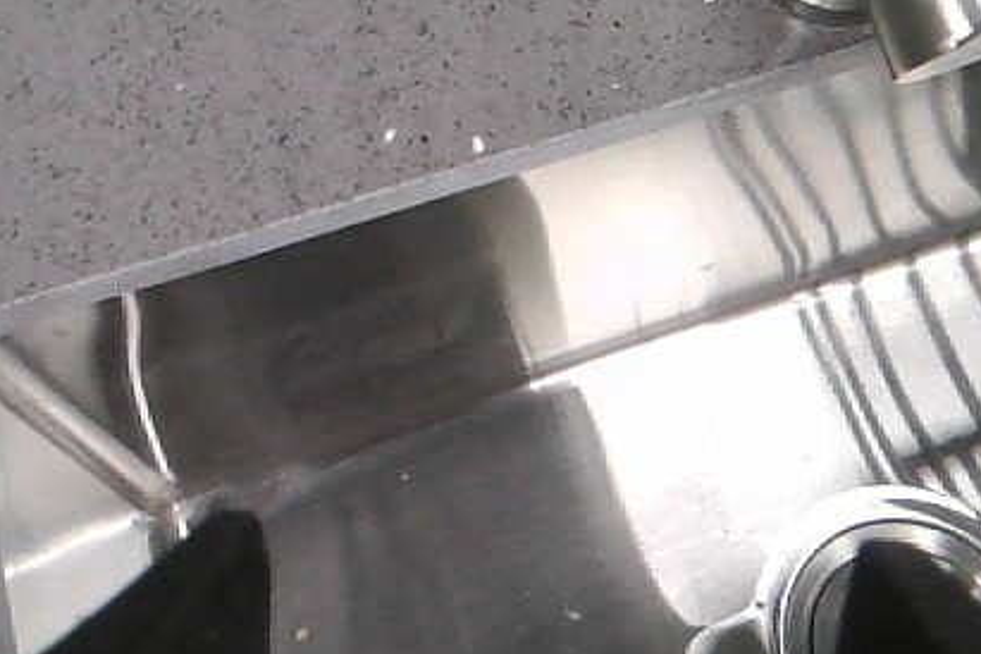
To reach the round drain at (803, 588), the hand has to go right.
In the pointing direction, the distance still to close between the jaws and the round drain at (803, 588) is 12 in.
